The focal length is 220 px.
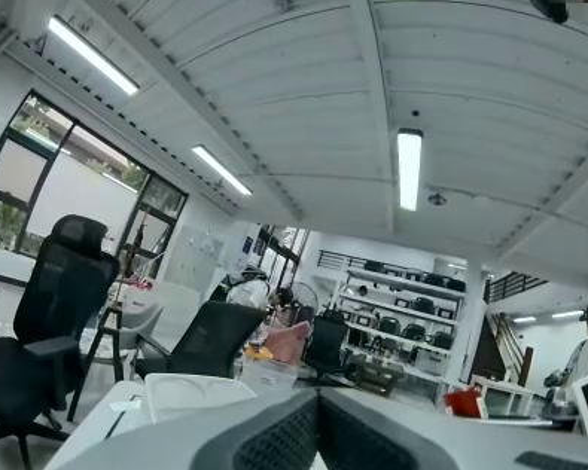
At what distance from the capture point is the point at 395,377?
7.037 feet

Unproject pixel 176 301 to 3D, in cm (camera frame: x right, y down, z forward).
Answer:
(-111.6, 58.4, 193.6)

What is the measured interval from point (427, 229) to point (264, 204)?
9.745 ft

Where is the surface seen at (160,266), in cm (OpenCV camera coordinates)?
(-250.5, 51.7, 388.9)

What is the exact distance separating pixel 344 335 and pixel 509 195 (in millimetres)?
2682

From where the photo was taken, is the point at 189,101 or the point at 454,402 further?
the point at 189,101

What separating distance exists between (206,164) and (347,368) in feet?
12.914

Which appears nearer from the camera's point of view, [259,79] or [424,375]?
[259,79]

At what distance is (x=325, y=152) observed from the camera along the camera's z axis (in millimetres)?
2690

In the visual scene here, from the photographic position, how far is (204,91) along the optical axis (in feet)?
7.518

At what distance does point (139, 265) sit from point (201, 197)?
1.704m

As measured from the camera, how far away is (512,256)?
2752 mm

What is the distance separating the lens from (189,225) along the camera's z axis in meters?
4.040

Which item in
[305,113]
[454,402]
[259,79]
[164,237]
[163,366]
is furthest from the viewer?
[164,237]

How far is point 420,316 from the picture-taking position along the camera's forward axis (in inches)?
107.97

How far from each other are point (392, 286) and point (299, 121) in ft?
8.657

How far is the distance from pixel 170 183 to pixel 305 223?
2.658m

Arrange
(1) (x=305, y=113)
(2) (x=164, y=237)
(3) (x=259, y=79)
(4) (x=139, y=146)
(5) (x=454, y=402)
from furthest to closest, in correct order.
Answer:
(2) (x=164, y=237) → (4) (x=139, y=146) → (1) (x=305, y=113) → (3) (x=259, y=79) → (5) (x=454, y=402)

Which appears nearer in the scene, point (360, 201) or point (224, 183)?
point (360, 201)

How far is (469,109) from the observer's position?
1.418 metres

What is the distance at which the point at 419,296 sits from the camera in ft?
9.936

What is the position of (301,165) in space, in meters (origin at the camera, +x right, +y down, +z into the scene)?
(0.095, -0.965, 3.140)

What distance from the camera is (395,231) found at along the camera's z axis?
3684 millimetres
